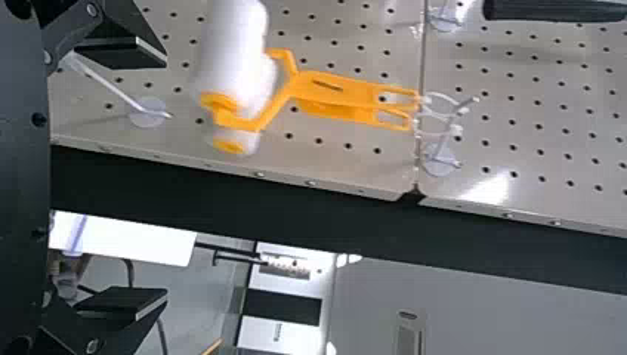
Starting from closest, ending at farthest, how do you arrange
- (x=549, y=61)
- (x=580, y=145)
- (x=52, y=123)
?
(x=52, y=123) < (x=580, y=145) < (x=549, y=61)

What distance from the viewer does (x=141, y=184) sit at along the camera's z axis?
12.51 inches

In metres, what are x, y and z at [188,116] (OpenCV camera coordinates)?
(-0.125, -0.058, 0.307)

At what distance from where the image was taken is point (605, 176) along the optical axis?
32.3 cm

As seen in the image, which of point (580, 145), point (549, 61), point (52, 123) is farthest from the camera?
point (549, 61)

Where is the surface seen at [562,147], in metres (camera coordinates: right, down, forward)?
(0.252, -0.030, 0.329)

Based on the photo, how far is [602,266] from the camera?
1.071 feet

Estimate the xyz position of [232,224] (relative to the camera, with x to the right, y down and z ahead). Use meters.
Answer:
(-0.084, 0.047, 0.313)

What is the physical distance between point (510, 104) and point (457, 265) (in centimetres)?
18.0

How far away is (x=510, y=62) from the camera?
0.356 metres

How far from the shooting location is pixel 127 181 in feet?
1.043

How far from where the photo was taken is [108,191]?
0.314 m

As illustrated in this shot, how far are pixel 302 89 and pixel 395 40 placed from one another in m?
0.181

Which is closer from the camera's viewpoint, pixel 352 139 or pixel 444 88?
pixel 352 139

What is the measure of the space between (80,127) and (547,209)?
1.477 feet

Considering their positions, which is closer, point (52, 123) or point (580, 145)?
point (52, 123)

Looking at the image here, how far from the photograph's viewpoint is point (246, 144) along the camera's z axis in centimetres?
23.9

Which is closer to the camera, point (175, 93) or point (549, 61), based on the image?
point (175, 93)

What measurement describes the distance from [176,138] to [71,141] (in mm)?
100

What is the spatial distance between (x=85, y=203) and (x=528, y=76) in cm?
48.2

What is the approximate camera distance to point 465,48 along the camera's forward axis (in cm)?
35.7

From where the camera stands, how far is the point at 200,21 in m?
0.342

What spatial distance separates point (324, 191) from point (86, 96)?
247 millimetres
